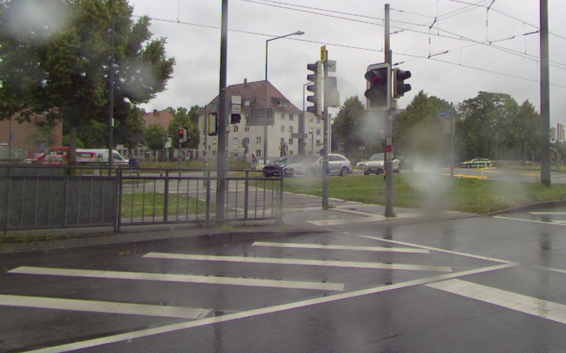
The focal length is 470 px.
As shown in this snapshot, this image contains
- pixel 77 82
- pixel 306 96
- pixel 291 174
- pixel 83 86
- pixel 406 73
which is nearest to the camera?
pixel 406 73

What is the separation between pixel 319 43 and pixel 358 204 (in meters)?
4.16

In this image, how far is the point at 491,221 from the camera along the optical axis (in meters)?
10.5

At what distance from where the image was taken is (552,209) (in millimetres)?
10625

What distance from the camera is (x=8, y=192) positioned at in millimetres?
6638

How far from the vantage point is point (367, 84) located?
9.94 m

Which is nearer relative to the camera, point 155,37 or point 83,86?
point 83,86

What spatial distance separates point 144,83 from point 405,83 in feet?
84.0

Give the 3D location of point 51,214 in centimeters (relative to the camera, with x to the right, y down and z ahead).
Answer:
(-328, 50, 692)

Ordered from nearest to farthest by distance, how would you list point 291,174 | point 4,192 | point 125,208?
1. point 4,192
2. point 125,208
3. point 291,174

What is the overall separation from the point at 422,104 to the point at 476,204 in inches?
2677

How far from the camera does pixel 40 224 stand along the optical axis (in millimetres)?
6839

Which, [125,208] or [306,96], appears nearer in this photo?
[125,208]

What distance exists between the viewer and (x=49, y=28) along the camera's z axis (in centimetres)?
2474

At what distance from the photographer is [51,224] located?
6.90 meters

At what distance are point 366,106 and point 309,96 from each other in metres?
2.29

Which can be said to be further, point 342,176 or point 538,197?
point 342,176

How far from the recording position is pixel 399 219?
30.3 ft

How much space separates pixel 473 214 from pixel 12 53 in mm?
25614

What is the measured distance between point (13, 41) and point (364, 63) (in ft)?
77.4

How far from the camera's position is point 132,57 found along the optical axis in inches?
1139

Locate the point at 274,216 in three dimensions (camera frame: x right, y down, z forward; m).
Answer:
(-0.14, 0.68, 8.55)

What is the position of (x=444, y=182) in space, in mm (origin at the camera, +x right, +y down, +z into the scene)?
(6739, 262, 19060)
